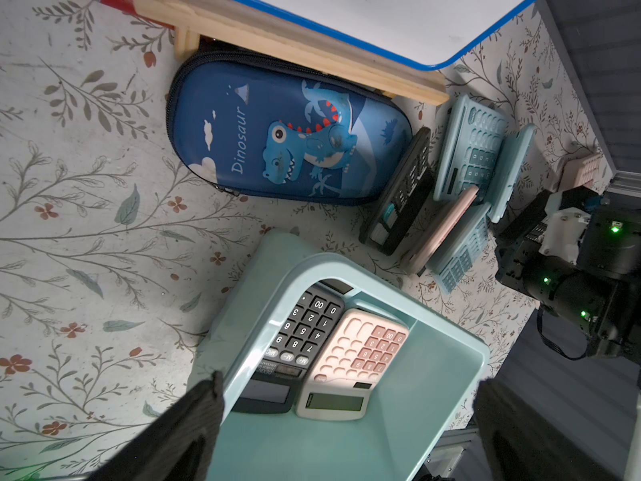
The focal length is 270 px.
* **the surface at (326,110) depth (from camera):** 24.1 cm.
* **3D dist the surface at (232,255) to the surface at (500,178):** 35.4 cm.
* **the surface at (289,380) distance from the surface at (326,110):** 27.9 cm.
